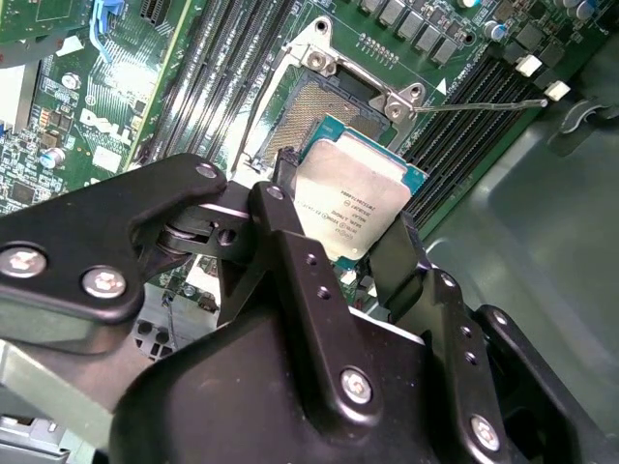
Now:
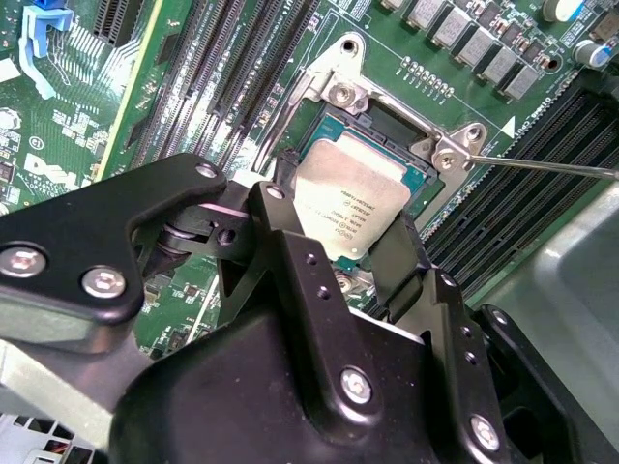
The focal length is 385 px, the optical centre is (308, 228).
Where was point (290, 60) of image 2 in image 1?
[279, 36]
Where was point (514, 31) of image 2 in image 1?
[438, 14]
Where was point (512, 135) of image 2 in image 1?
[444, 93]
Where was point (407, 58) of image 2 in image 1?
[363, 34]
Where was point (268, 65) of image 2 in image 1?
[263, 39]
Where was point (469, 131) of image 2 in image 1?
[412, 90]
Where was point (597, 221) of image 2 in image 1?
[515, 161]
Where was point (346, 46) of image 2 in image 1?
[319, 26]
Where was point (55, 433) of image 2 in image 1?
hidden
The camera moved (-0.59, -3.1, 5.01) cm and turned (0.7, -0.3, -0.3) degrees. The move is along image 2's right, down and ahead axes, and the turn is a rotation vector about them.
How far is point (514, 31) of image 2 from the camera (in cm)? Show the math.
In image 1: (438, 14)
Lens distortion: small
Without the rotation = (438, 14) rotated by (-0.7, 0.3, 0.3) degrees = (440, 20)
Shift in x = 440 - 514 = -74 px
Pixels from centre = 440 - 308 = 132 px
Depth = (focal length × move right - pixels from centre × move ahead) / shift = (385 × (-0.59) - 132 × 5.01) / (-74) = (-227.15 - 661.32) / (-74) = -888.47 / (-74) = 12.0 cm
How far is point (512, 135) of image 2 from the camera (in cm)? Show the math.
In image 1: (444, 93)
Lens distortion: small
Without the rotation = (444, 93) rotated by (-0.7, 0.3, 0.3) degrees = (446, 99)
Shift in x = 446 - 512 = -66 px
Pixels from centre = 446 - 308 = 138 px
Depth = (focal length × move right - pixels from centre × move ahead) / shift = (385 × (-0.59) - 138 × 5.01) / (-66) = (-227.15 - 691.38) / (-66) = -918.53 / (-66) = 13.9 cm
